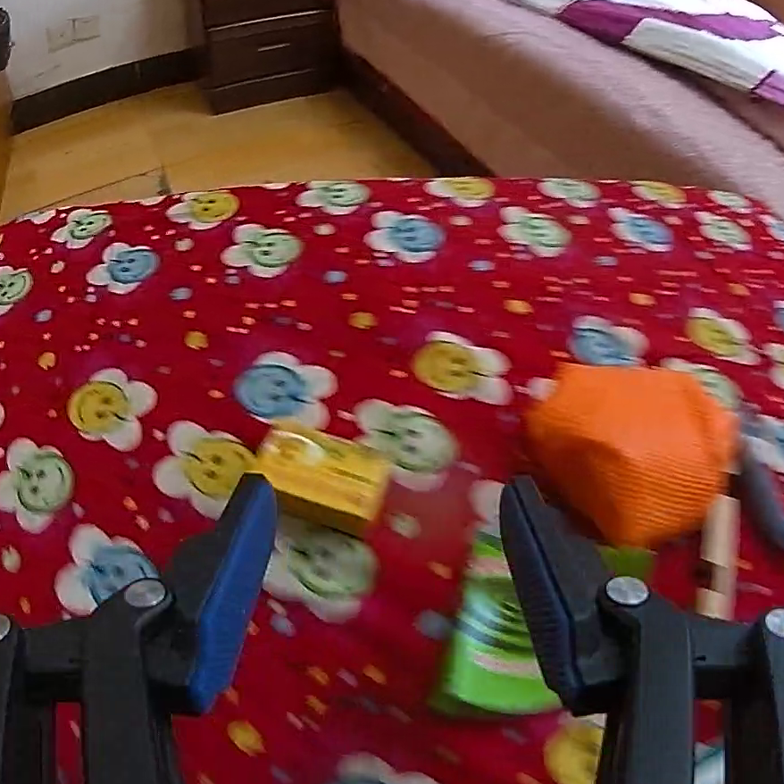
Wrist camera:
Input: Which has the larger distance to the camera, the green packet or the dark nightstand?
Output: the dark nightstand
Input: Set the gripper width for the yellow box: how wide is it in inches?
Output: around 1.2in
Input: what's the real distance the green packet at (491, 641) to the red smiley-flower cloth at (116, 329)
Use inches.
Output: around 8.0in
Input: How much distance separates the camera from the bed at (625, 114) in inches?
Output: around 29.4in
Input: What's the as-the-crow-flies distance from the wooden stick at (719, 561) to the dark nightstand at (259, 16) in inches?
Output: around 64.7in
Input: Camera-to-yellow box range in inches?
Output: around 6.9in
